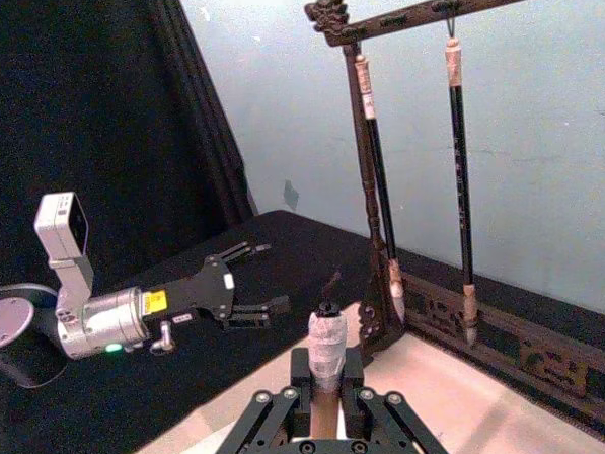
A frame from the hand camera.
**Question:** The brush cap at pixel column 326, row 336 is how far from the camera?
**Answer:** That's 13.5 cm.

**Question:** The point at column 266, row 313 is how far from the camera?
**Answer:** That's 39.7 cm.

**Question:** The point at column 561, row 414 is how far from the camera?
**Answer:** That's 33.4 cm.

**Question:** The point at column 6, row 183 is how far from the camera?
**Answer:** That's 77.6 cm.

